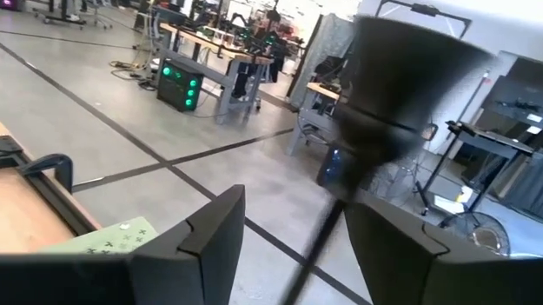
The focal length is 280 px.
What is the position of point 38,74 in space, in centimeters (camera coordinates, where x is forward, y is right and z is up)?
(299.7, -250.1, 84.0)

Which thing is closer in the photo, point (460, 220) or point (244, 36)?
point (460, 220)

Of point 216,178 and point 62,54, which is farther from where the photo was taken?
point 62,54

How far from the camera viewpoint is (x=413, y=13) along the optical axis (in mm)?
3156

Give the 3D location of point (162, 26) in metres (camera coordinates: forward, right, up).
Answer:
(3.409, -1.325, 1.539)

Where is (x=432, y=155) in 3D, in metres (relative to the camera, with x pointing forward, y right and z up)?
(3.714, 2.129, -0.034)

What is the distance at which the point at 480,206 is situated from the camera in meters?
3.441

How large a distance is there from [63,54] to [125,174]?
301.0 centimetres

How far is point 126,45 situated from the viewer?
16.595ft

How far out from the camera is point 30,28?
14.079 ft

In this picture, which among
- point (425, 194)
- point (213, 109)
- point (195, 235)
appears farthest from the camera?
point (213, 109)

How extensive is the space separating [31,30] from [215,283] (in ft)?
18.935

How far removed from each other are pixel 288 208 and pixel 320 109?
134.0cm

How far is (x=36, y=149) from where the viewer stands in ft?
6.212

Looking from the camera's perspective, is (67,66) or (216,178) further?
(67,66)

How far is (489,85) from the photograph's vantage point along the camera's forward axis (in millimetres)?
3304

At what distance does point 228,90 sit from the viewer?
3317 millimetres

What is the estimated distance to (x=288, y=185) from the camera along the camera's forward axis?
254.5 cm

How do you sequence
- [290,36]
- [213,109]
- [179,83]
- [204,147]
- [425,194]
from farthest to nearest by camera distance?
[290,36] → [213,109] → [179,83] → [425,194] → [204,147]

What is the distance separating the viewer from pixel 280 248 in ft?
5.841

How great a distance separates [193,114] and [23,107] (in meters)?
1.538

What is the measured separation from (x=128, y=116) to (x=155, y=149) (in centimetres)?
65.6

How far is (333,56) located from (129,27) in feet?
13.765
